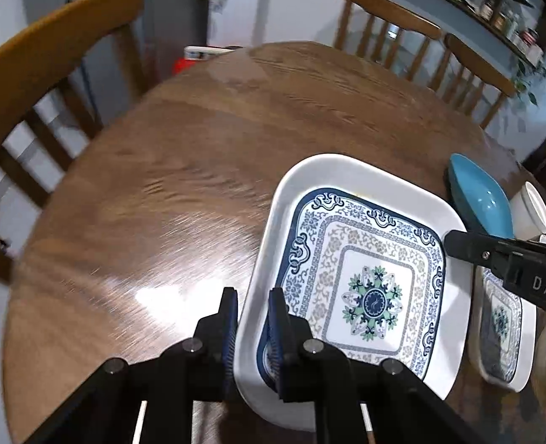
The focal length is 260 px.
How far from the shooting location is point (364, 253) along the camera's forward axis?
143mm

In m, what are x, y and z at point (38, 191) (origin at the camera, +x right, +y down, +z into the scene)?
(-0.268, -0.039, 0.203)

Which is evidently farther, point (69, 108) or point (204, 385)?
point (69, 108)

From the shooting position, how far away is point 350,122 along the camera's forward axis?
0.274m

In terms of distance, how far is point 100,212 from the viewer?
0.534ft

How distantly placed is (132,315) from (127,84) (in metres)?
0.355

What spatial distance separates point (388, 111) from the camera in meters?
0.313

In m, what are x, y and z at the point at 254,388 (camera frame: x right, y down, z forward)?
(-0.008, 0.075, 0.099)

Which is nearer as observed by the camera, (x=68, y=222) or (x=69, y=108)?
(x=68, y=222)

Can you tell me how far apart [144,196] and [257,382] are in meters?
0.151

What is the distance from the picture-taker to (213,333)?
0.265ft

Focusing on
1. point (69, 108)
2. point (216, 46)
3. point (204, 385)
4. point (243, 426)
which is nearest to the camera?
point (204, 385)

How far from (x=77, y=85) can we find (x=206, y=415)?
4.529ft

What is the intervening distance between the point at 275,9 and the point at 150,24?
0.631 m

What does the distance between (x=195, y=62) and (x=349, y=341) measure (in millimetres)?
1074

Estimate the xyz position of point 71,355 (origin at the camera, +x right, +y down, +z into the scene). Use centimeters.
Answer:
(-12.6, 8.4, 10.9)

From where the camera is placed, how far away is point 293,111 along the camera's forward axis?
0.860 feet

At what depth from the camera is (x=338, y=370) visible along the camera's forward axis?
0.204 feet

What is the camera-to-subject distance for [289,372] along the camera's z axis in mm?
66

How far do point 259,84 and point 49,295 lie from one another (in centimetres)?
30.3

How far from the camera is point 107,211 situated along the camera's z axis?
0.540ft

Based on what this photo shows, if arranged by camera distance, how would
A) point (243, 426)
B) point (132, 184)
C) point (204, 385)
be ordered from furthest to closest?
point (132, 184), point (243, 426), point (204, 385)

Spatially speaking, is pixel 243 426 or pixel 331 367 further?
pixel 243 426
